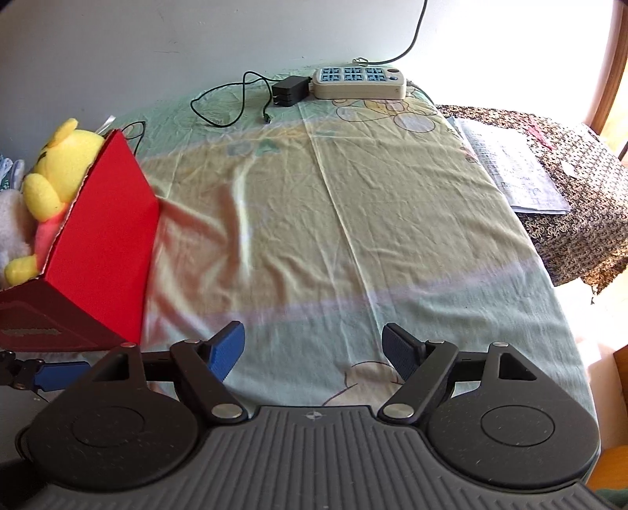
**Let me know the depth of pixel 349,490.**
roughly 3.6 centimeters

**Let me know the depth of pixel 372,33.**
roughly 51.7 centimeters

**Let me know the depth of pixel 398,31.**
roughly 51.3 centimeters

